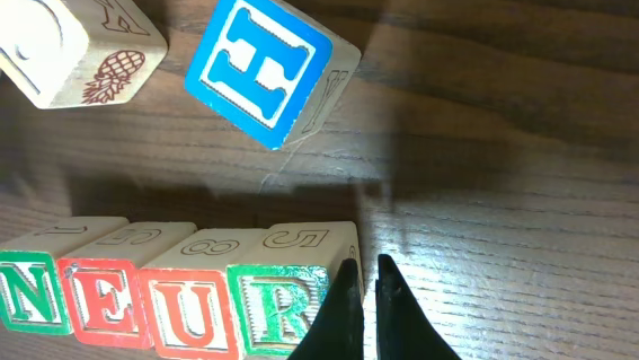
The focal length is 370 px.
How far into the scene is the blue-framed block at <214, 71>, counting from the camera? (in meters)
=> roughly 0.088 m
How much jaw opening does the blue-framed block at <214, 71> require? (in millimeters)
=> roughly 30 mm
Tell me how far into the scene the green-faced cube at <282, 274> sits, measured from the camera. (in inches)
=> roughly 3.8 in
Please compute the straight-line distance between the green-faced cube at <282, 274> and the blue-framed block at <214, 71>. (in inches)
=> roughly 2.1 in
